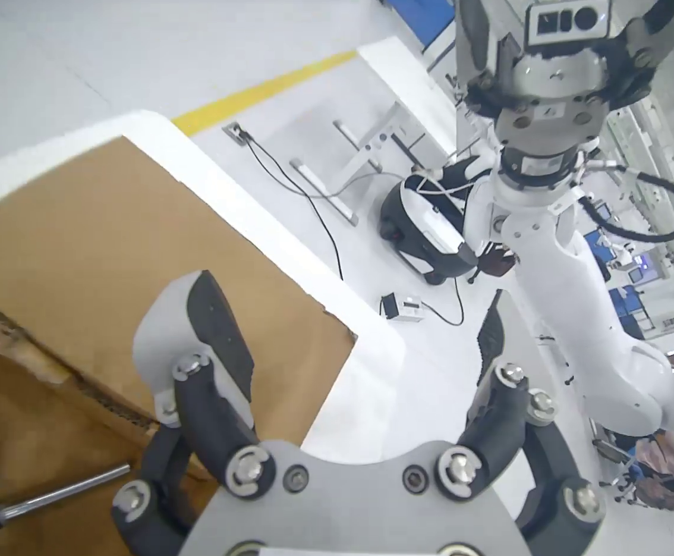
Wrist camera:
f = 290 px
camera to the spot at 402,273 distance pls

1.78 m

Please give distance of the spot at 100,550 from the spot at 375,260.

1.54 m

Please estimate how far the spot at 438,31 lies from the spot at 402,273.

5.81 m

